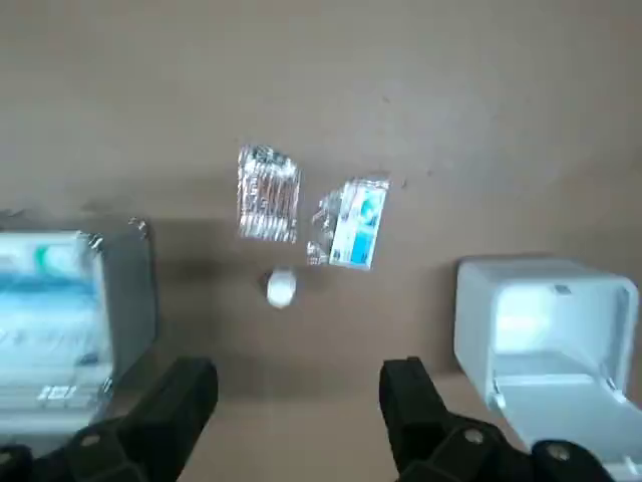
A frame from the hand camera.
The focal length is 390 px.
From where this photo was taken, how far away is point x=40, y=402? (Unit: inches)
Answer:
Roughly 15.2 inches.
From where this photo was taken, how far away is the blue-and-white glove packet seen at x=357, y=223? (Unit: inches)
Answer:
Roughly 19.2 inches.
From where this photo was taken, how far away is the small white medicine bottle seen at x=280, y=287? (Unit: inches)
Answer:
Roughly 17.4 inches.
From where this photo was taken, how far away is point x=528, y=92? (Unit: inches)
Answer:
Roughly 18.0 inches.
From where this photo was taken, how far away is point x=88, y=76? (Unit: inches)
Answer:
Roughly 17.6 inches.
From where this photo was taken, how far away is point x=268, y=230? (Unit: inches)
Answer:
Roughly 19.2 inches.
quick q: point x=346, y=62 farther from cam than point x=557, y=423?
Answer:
yes
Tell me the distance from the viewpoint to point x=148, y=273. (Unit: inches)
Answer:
The depth is 18.9 inches.
